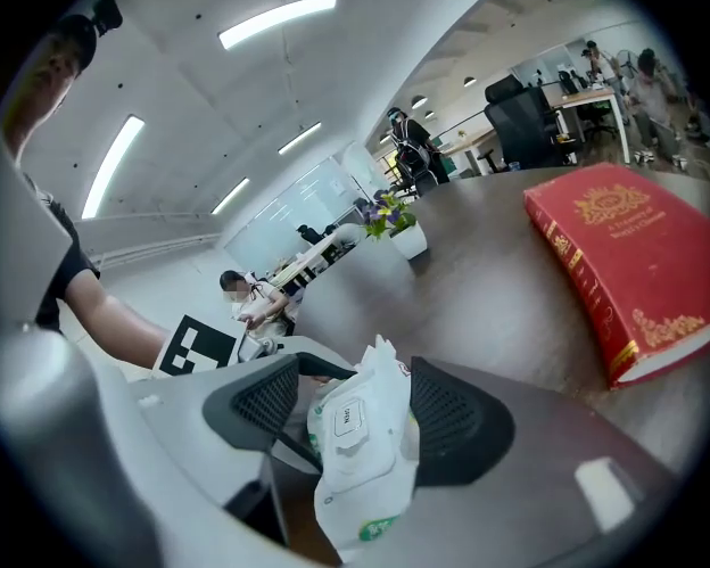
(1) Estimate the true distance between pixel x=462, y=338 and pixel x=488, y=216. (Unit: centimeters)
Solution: around 28.2 cm
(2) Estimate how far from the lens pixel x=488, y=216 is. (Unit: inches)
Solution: around 11.4 in
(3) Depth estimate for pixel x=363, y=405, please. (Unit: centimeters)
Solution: around 14.8 cm
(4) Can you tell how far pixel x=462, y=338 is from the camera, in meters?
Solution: around 0.171 m
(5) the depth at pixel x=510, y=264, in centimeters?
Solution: around 18.6 cm
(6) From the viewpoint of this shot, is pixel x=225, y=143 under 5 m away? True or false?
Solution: true
